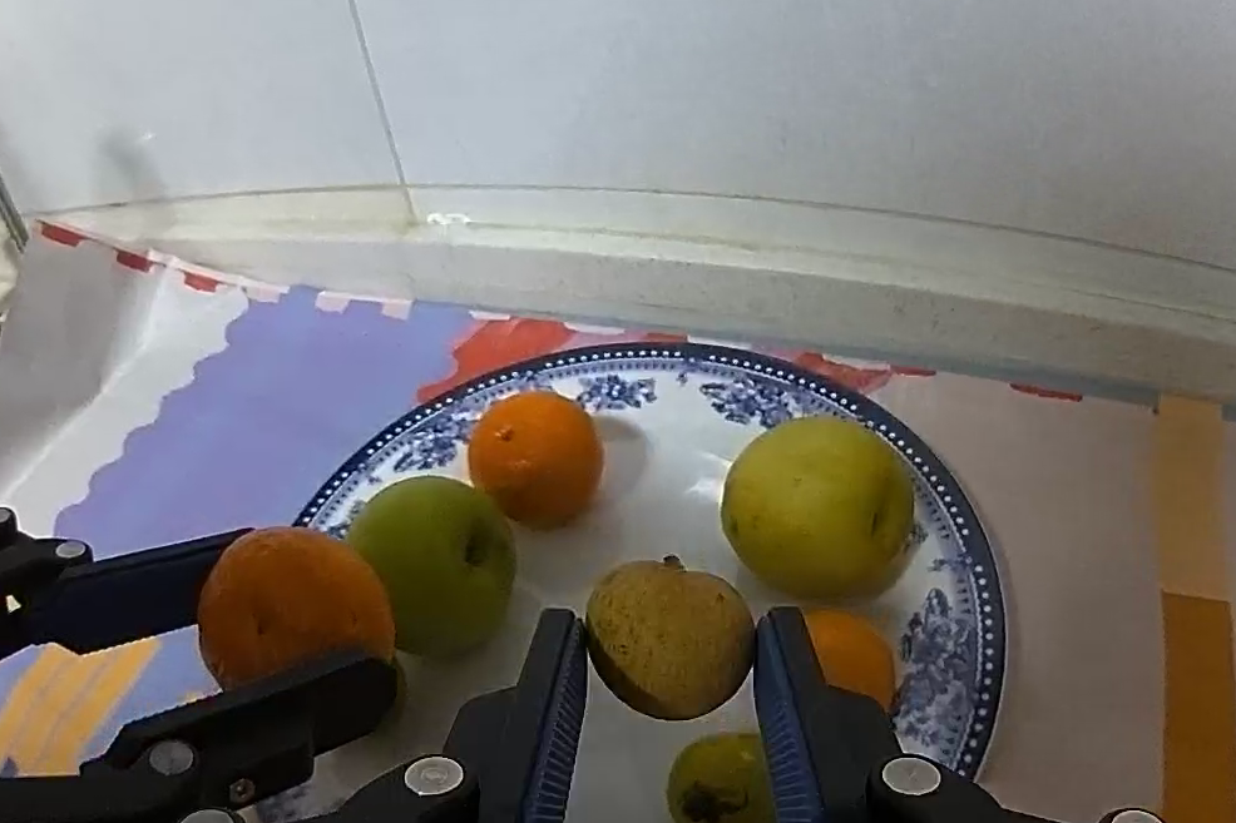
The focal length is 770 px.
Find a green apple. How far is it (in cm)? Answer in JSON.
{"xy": [431, 535], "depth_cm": 18.5}
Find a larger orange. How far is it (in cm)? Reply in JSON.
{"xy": [285, 598], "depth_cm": 12.5}
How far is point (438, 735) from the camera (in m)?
0.185
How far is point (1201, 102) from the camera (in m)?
0.174
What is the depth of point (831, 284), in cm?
25.4
